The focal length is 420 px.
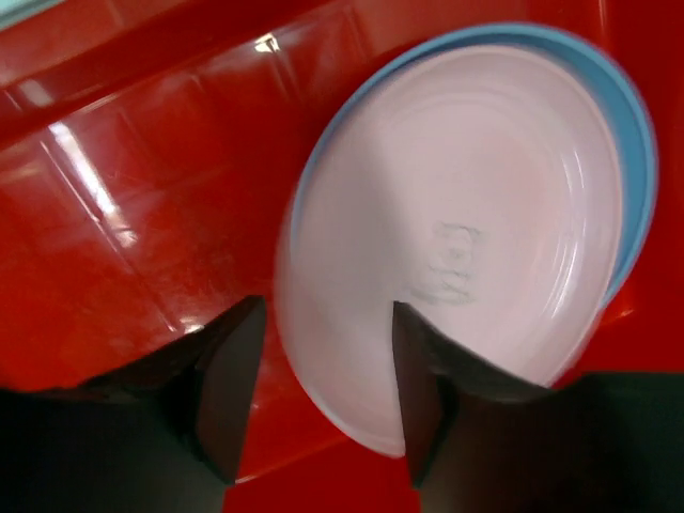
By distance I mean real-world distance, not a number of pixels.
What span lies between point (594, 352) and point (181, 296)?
26.9cm

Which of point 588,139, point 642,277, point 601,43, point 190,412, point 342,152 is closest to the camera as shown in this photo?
point 190,412

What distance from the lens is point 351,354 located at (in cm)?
19.5

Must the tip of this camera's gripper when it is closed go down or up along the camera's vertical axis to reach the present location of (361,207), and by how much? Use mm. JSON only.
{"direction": "up", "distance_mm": 39}

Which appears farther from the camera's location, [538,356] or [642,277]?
[642,277]

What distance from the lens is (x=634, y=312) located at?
285 mm

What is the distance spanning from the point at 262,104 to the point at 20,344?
189 millimetres

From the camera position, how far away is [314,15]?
18.8 cm

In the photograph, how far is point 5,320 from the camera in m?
0.224

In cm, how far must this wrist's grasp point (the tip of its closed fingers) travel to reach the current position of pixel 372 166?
6.3

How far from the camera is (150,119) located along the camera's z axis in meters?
0.195

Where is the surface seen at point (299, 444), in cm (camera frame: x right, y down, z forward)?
(-3.0, 12.8, 29.3)

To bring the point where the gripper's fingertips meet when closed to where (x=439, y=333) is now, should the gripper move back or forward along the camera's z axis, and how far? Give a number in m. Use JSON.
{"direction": "back", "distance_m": 0.042}

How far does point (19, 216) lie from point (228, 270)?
10.3 centimetres

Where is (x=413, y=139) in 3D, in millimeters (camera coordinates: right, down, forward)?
(29, -50, 174)

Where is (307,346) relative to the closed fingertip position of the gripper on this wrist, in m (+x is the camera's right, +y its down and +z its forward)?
(-0.009, 0.020, 0.032)

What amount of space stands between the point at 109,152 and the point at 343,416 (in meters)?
0.164

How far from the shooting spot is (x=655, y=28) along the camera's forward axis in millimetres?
193

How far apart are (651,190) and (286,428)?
254mm

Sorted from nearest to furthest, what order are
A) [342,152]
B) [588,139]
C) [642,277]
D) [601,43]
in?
[342,152]
[588,139]
[601,43]
[642,277]

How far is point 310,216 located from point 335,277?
3.1 cm

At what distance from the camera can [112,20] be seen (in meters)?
0.119

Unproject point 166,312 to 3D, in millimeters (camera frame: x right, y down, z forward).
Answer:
(-100, 29, 237)

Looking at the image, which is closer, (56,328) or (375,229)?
(375,229)

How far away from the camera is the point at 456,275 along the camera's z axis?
0.676ft

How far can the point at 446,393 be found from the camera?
0.230ft

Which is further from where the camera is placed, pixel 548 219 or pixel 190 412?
pixel 548 219
